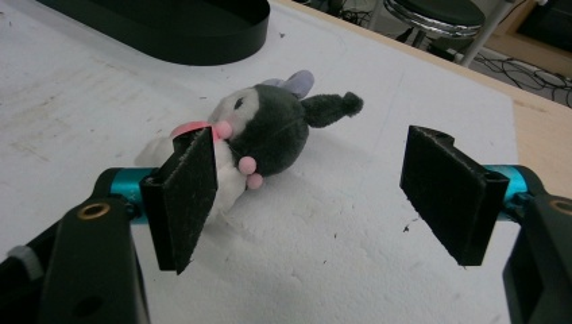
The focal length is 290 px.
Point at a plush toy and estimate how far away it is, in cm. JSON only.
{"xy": [261, 118], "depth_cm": 16.0}
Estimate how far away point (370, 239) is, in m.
0.19
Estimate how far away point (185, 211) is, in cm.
8.2
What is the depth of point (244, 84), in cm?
27.0
